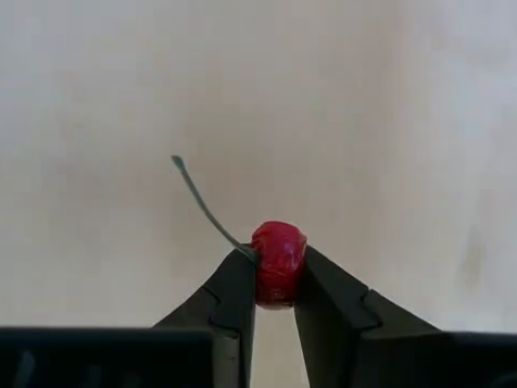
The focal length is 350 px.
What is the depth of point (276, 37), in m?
0.130
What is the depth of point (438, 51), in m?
0.138
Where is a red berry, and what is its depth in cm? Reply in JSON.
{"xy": [279, 240], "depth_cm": 9.8}
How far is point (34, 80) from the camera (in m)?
0.122
